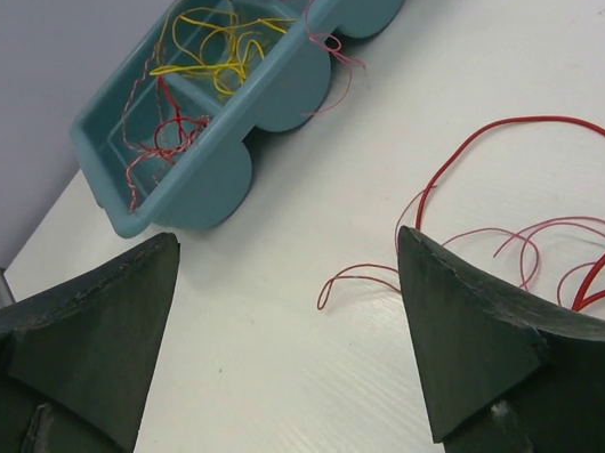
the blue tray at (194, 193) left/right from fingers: Left 8.5 centimetres
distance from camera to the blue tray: 38.3 centimetres
